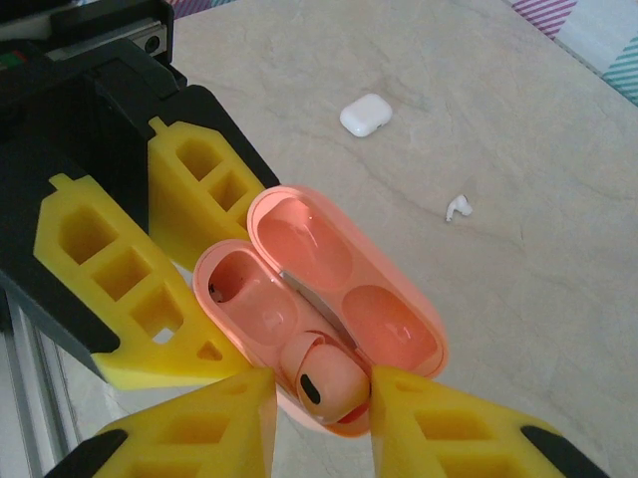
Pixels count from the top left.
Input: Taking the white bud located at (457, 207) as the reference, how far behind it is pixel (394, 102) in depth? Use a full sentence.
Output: From the camera, pixel (394, 102) is more distant than the white bud located at (457, 207) by 81 mm.
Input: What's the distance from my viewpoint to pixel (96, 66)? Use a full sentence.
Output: Judging by eye, pixel (96, 66) is 96 mm from the camera.
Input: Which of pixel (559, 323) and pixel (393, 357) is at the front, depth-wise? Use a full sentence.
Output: Between pixel (559, 323) and pixel (393, 357), the lens is nearest to pixel (393, 357).
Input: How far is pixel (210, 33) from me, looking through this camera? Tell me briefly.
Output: Along the camera's viewing axis, pixel (210, 33) is 551 mm out.
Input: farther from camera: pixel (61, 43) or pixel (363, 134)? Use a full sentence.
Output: Comparing how far pixel (61, 43) and pixel (363, 134) are from the camera, the farther is pixel (363, 134).
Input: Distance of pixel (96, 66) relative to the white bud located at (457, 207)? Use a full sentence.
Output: Going straight from the white bud located at (457, 207) to pixel (96, 66) covers 374 mm.
